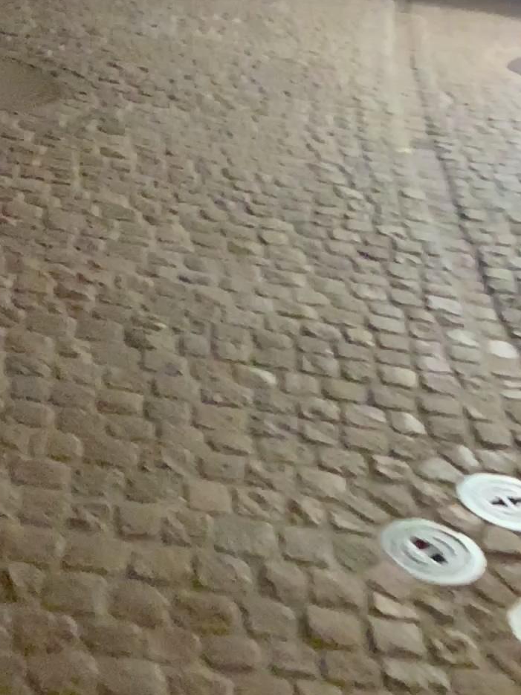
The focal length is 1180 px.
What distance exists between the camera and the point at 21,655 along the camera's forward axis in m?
1.77

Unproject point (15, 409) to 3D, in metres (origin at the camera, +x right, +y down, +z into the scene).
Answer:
(-0.49, 0.13, 2.39)

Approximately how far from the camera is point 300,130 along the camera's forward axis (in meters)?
4.55

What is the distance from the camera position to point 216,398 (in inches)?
102

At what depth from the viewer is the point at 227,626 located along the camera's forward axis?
192 centimetres

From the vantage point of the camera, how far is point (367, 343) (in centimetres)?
300

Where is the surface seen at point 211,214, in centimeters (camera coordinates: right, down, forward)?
(-15, -40, 360)

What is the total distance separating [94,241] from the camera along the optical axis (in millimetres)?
3229

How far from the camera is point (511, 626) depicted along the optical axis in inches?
81.1

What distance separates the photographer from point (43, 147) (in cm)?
383

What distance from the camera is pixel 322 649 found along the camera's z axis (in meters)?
1.91

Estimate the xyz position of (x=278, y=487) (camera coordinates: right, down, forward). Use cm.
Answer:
(3, 28, 232)
